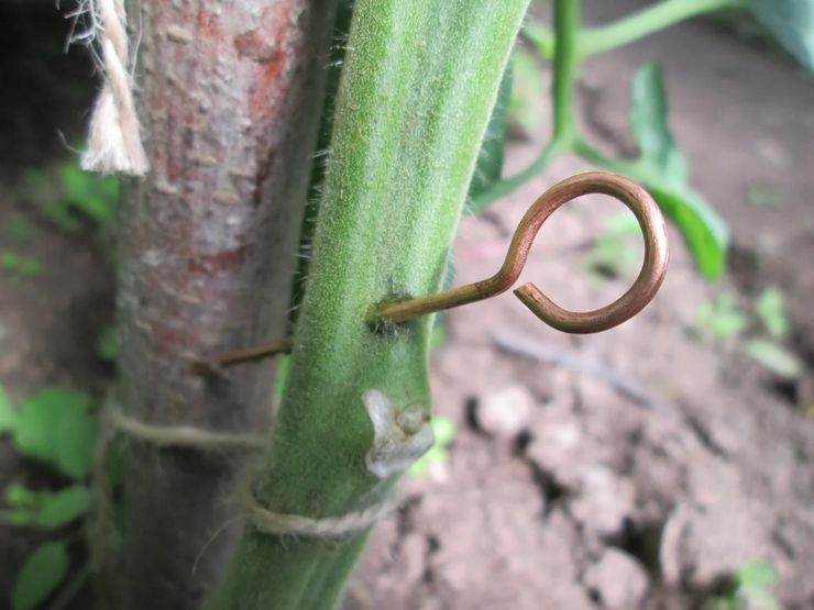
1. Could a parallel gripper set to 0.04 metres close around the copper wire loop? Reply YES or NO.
YES
